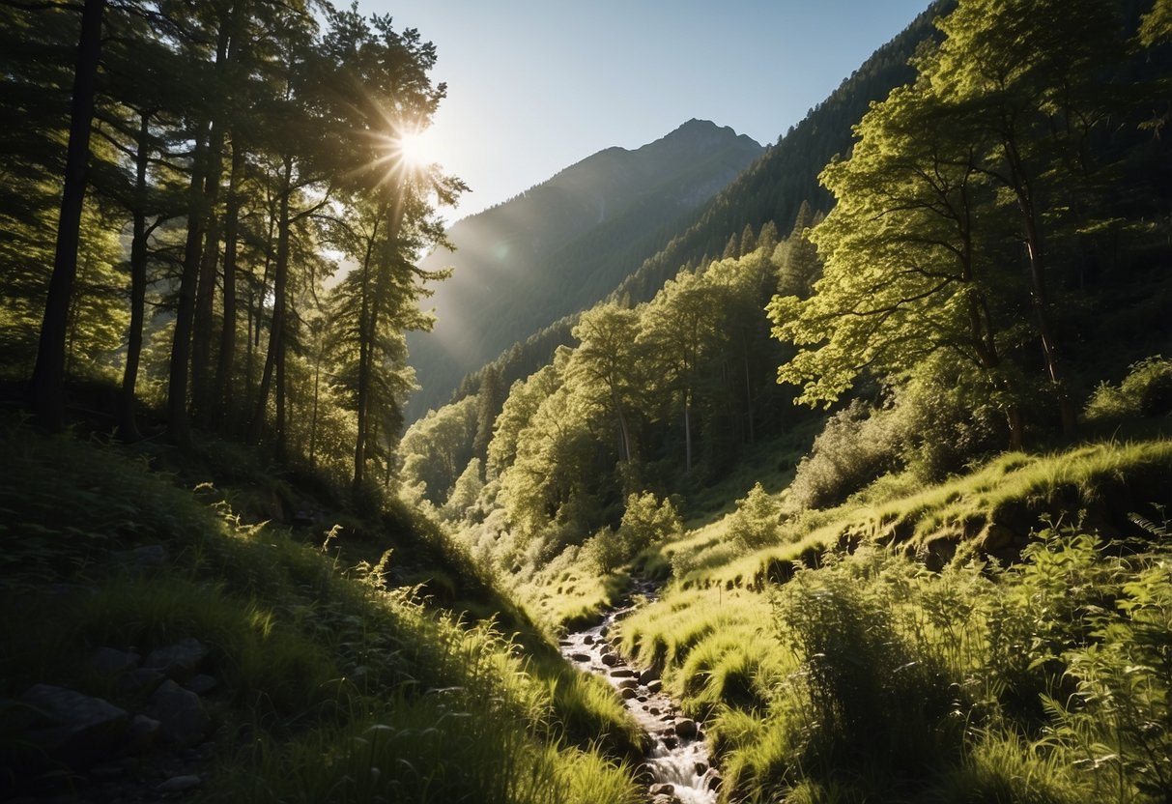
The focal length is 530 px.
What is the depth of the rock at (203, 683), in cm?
387.7
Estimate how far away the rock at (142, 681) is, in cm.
354.9
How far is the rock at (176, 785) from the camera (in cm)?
293.4
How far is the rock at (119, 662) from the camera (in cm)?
359.8
